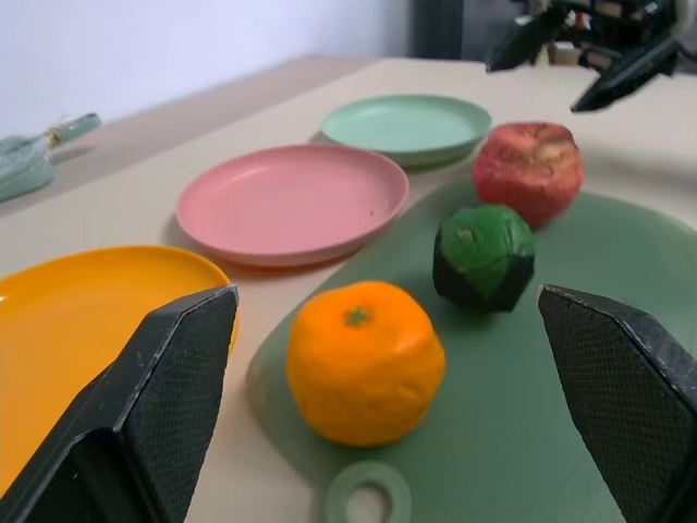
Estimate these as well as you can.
**Please report the distance between the lens and the spot at pixel <448, 165>. (Unit: cm)**
43.2

**depth of the spot at pixel <145, 149>
(Unit: cm)**
52.8

**The spot at pixel <658, 46> — depth? (Unit: cm)**
27.0

